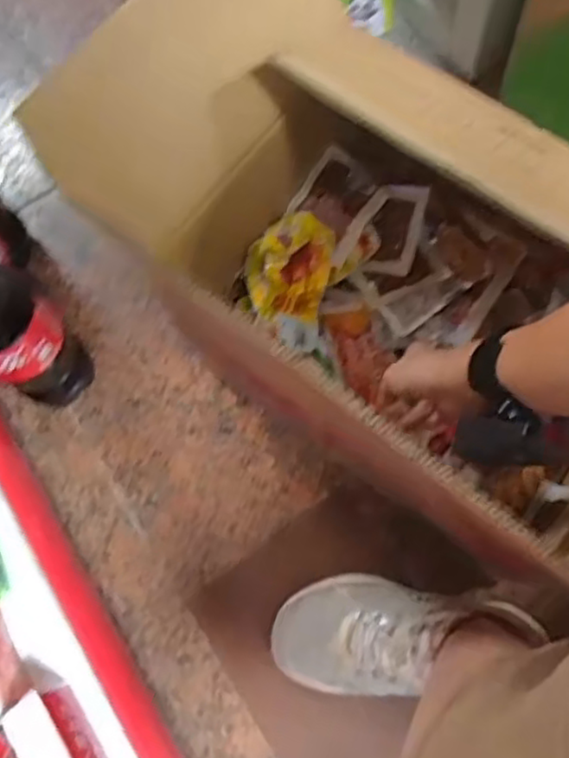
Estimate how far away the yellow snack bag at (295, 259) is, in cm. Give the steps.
Endpoints: (302, 210), (302, 319)
Physical size ≈ 11.6 cm
Size in pixels = 319 − 210 = 109 px
Focal length ≈ 690 px
Distance = focal length × physical size ÷ size in pixels = 690 × 11.6 ÷ 109 = 73.4 cm
